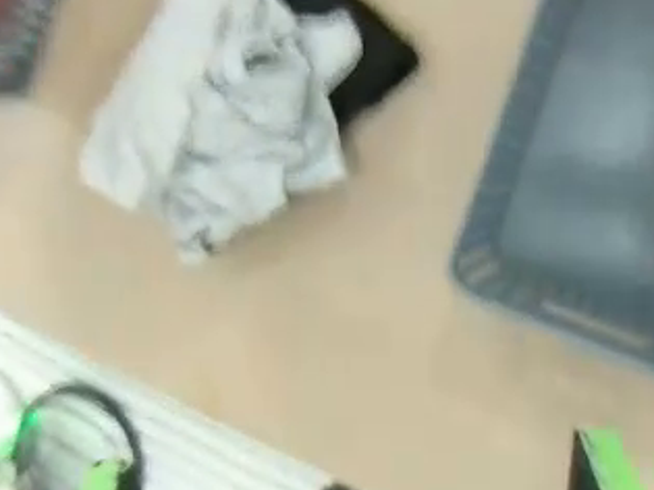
<question>What depth would a depth sensor at the camera report for point column 140, row 428? (in centimeters)</question>
<answer>97.6</answer>
<question>Point column 578, row 285 is how far from the camera? (in centimeters)</question>
<answer>59.3</answer>
<question>What's the depth of point column 15, row 77 in this frame? (in centimeters)</question>
<answer>77.2</answer>
<question>camera to point column 505, row 393 distance pls
(in centimeters)</question>
<answer>63.3</answer>
